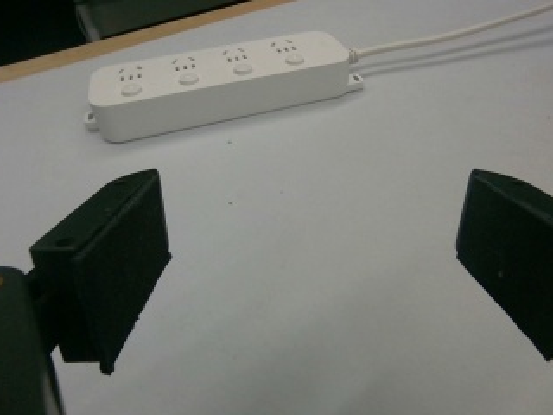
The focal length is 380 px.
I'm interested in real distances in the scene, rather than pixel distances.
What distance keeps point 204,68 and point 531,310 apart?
27.8cm

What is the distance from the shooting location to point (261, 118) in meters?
0.30

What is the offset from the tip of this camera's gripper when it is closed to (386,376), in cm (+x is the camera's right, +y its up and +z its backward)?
(3.8, -7.5, -4.6)

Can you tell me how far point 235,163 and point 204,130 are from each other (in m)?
0.05

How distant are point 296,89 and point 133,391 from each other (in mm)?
231

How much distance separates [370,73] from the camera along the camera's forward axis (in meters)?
0.34

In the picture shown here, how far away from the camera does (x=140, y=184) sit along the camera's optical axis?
3.67 inches

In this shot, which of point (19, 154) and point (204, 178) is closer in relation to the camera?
point (204, 178)

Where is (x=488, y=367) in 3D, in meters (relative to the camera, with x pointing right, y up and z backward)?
(0.088, -0.067, -0.153)

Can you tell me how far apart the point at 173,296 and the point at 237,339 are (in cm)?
4.2

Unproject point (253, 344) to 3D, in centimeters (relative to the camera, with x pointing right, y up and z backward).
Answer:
(-1.0, -6.1, -16.8)

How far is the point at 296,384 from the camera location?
154 millimetres

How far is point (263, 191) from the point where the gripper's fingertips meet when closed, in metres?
0.13

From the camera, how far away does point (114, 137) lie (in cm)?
28.0

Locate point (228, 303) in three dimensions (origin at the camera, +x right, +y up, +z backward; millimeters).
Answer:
(-23, -47, -184)

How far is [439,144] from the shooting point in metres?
0.26

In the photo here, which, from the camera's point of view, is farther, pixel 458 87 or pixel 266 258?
pixel 458 87

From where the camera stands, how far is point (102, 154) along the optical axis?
27.8 cm

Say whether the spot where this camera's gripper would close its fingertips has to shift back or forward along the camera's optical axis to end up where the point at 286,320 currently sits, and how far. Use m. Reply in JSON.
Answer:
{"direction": "forward", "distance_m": 0.068}

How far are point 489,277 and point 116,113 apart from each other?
0.842ft

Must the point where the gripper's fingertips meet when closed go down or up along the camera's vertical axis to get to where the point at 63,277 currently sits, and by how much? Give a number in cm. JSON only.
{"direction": "down", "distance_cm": 1.7}

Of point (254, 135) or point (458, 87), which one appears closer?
point (254, 135)

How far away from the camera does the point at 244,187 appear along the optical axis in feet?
0.80

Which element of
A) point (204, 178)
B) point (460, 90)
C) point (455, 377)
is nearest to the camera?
point (455, 377)

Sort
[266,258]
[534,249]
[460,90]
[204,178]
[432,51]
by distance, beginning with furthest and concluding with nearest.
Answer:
[432,51] > [460,90] > [204,178] > [266,258] > [534,249]

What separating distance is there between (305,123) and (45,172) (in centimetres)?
19.0

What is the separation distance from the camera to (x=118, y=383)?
0.526 ft
